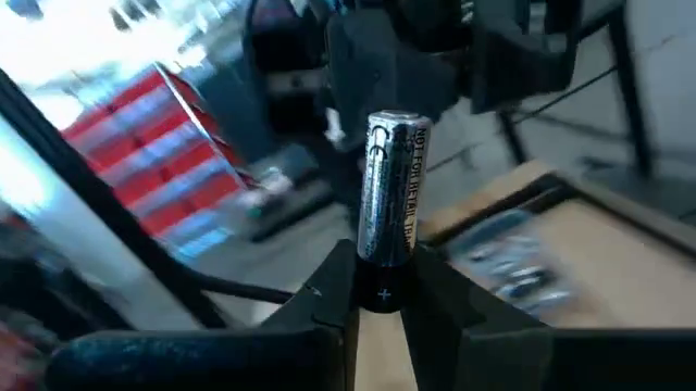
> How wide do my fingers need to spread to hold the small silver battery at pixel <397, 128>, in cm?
1.3 cm
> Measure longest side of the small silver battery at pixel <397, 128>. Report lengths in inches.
1.4 in
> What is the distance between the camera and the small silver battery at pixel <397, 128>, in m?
0.074 m
